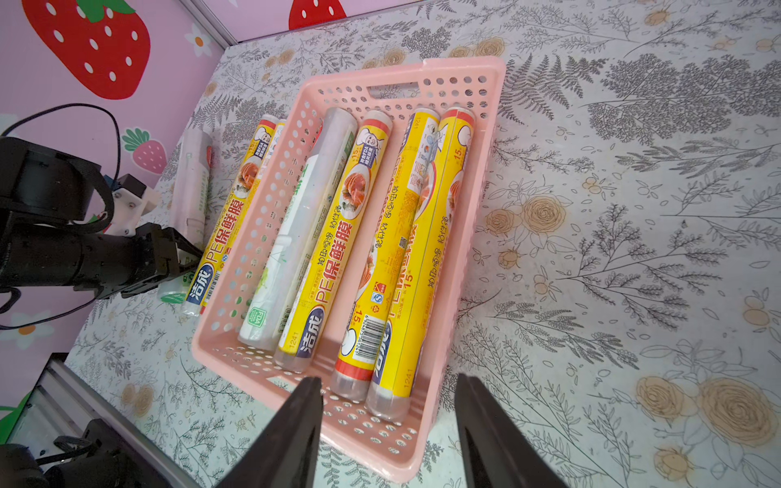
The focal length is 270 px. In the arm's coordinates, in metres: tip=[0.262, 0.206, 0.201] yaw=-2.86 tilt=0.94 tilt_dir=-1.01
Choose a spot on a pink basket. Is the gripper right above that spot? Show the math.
Pink basket: pixel (465, 82)
Going straight down, the gripper lands at: (445, 384)
Gap right in the image ≈ 0.043 m
Gap up in the image ≈ 0.261 m
Image right, in the arm's axes = (cos(yaw), sin(yaw)) = (cos(-2.86), sin(-2.86)) = (-0.961, -0.278)
Image up, in the arm's axes = (-sin(yaw), cos(yaw)) = (0.278, -0.961)
Move = gap right × image right + gap up × image up = 0.043 × (-0.961, -0.278) + 0.261 × (0.278, -0.961) = (0.031, -0.263) m
New position = tip + move = (0.262, 0.206) + (0.031, -0.263) = (0.293, -0.057) m
Distance to move = √(0.031² + (-0.263)²) = 0.265 m
Lined up (within 0.02 m)? 0.265 ≥ 0.02, so no
